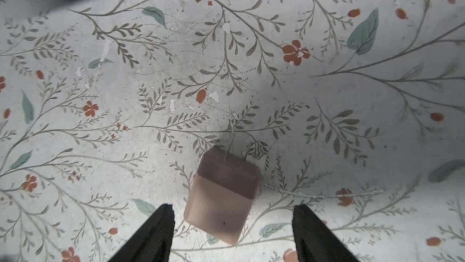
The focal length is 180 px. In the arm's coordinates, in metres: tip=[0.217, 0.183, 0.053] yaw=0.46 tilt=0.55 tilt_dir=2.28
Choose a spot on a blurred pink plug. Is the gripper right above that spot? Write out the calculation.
Blurred pink plug: at (222, 195)
Where the gripper would land: (241, 200)
Error right in the image ≈ -0.013 m
Error up in the image ≈ 0.002 m
Image right, in the arm's axes = (cos(yaw), sin(yaw)) = (cos(0.46), sin(0.46)) = (0.896, 0.444)
Image up, in the arm's axes = (-sin(yaw), cos(yaw)) = (-0.444, 0.896)
Move = error right × image right + error up × image up = -0.013 × (0.896, 0.444) + 0.002 × (-0.444, 0.896) = (-0.013, -0.004) m
New position = tip + move = (0.217, 0.183) + (-0.013, -0.004) = (0.204, 0.179) m
Length of the move = √((-0.013)² + (-0.004)²) = 0.014 m
Lined up (within 0.02 m)? 0.014 < 0.02, so yes
